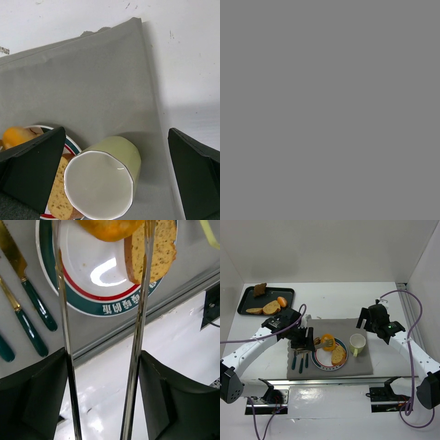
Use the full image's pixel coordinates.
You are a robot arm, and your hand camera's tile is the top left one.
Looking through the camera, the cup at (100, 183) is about 22.7 cm away.
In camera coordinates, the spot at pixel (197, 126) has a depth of 27.0 cm.
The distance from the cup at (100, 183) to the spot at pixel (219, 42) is 26.0 cm.
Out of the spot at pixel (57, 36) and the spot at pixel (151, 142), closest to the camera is the spot at pixel (151, 142).
